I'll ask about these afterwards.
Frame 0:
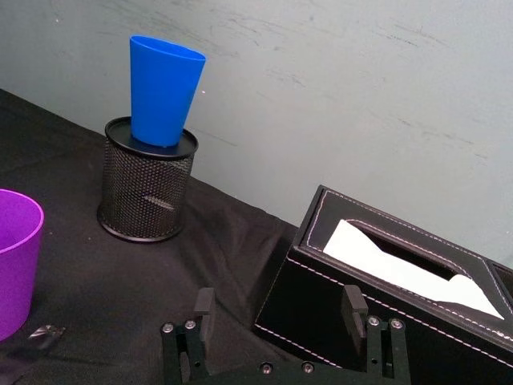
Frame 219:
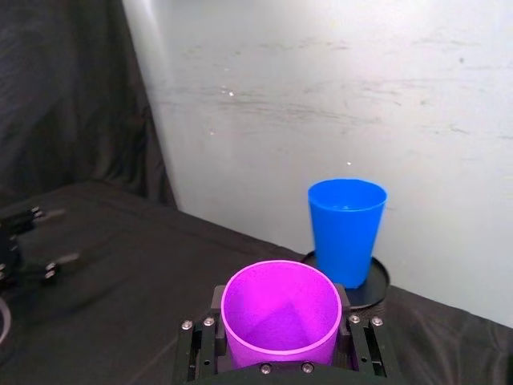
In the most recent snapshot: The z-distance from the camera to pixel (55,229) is 59.0 cm.
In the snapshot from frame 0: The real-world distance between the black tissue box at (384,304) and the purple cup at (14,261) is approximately 22.1 cm.
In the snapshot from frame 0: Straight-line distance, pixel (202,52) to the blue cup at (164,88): 47.8 cm.
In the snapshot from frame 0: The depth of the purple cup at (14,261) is 16.4 cm.
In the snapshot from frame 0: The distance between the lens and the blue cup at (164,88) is 25.4 cm.
